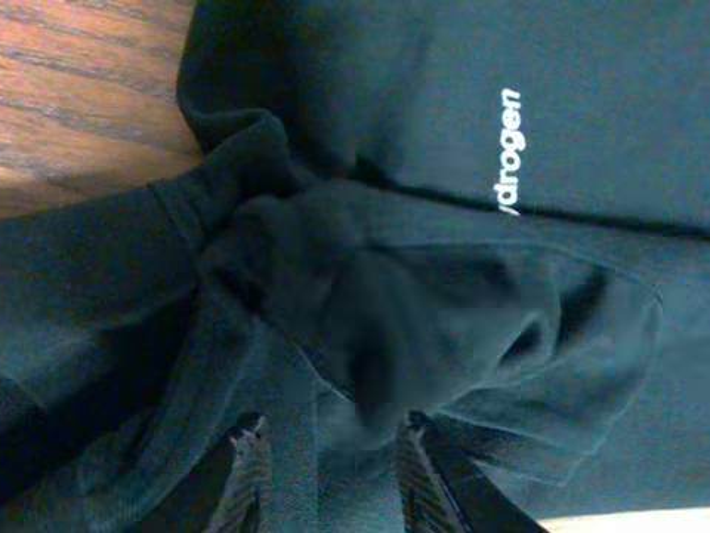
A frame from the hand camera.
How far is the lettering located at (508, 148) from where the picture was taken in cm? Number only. 19.3
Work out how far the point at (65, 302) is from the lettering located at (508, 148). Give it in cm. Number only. 16.4
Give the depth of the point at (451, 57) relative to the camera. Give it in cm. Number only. 18.2
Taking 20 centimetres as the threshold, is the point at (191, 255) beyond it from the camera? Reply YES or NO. NO
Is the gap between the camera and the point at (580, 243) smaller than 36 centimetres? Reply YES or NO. YES
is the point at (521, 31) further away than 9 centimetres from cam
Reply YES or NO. YES
